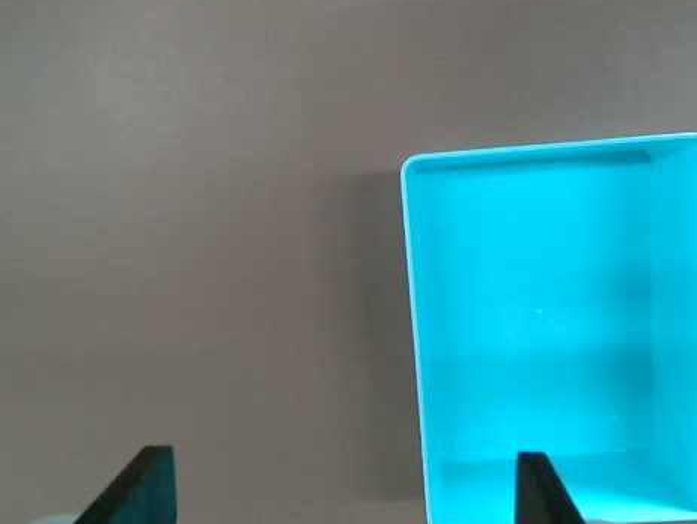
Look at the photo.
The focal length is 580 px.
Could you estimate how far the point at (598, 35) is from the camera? 50.4 centimeters
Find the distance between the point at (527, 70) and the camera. 51.6 centimeters
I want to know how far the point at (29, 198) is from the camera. 58.5 centimeters
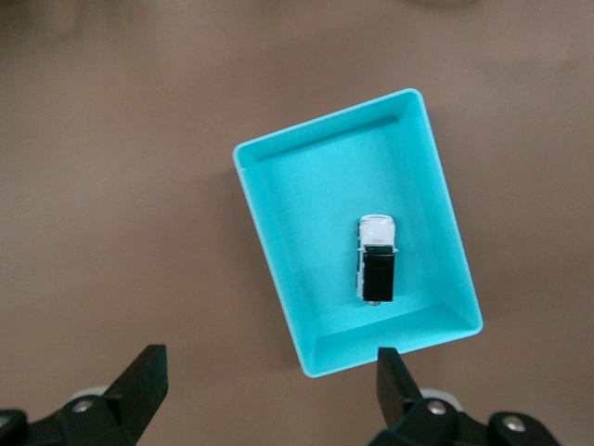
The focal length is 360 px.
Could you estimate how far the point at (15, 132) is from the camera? 56.8 centimeters
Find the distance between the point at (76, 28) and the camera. 54.4 centimeters
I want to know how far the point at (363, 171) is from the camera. 54.6 centimeters
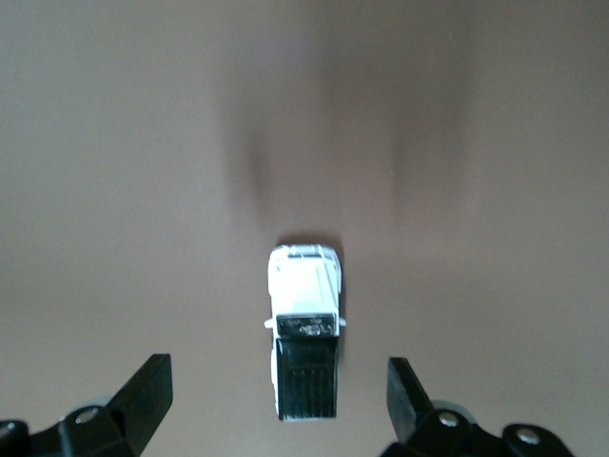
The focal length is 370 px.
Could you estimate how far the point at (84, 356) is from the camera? 29.5 centimeters
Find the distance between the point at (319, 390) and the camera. 25.1 centimeters
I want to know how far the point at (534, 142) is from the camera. 25.7 centimeters
